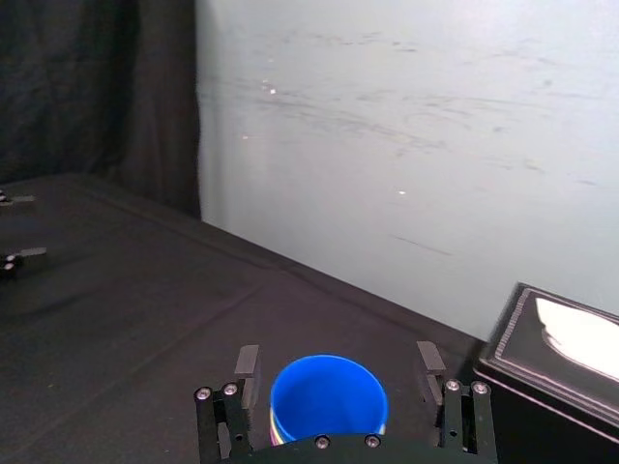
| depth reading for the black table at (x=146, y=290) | 46 cm |
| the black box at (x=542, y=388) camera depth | 23 cm |
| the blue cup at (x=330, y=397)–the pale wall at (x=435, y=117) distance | 51 cm |
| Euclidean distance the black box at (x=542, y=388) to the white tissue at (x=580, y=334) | 6 cm |
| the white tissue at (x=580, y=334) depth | 26 cm |
